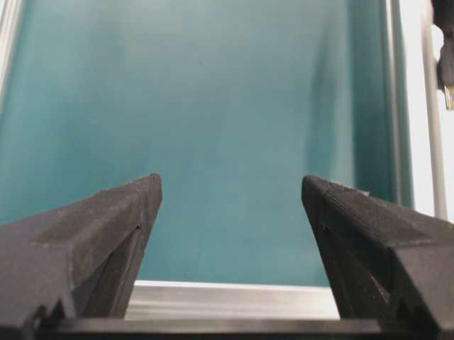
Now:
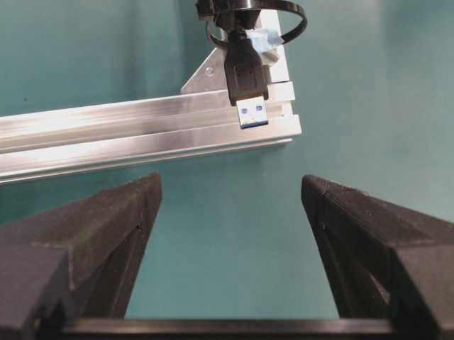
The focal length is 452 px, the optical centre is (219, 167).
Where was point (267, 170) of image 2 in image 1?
out of view
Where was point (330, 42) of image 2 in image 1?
out of view
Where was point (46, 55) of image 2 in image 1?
[223, 214]
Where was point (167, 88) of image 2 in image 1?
hidden
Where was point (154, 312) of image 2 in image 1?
out of view
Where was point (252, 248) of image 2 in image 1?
out of view
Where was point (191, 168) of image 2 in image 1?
out of view
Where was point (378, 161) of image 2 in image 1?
out of view
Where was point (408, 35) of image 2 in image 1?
out of view
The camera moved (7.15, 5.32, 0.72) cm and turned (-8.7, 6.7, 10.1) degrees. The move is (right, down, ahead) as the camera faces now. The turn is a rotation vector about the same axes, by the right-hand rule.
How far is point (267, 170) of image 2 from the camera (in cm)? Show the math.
Match in image 1: out of view, so can't triangulate
Estimated depth ≈ 26.5 cm
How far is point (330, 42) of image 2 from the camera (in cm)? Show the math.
Match in image 1: out of view, so can't triangulate
Estimated depth ≈ 28.1 cm
